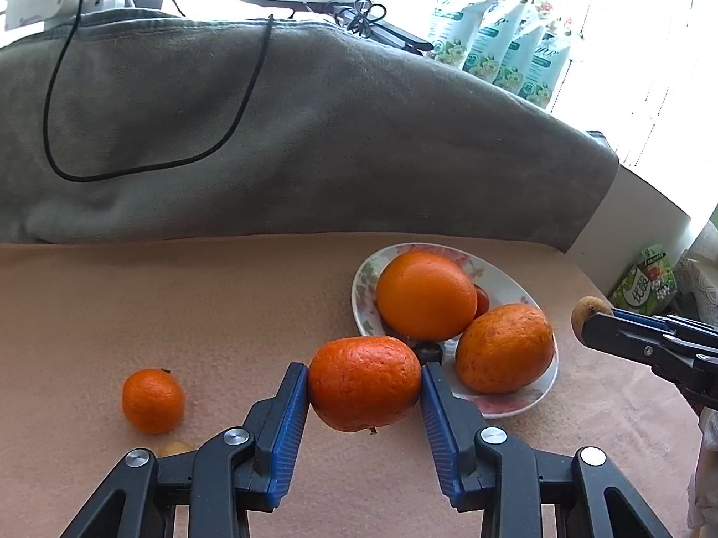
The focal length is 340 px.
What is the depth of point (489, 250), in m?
0.391
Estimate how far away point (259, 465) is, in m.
0.071
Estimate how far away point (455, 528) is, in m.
0.151
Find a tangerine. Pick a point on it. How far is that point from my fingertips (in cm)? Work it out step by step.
Where the fingertips would meet: at (364, 372), depth ≈ 13.1 cm
Tangerine: at (363, 382), depth ≈ 10.2 cm
Forward = object depth - fingertip depth = 10.2 - 13.1 = -2.9 cm
Right of the fingertips ≈ 0.0 cm
Down from the fingertips ≈ -0.4 cm
Total distance = sqrt(forward^2 + right^2 + down^2) = sqrt((-2.9)^2 + 0.0^2 + (-0.4)^2) = 2.9 cm
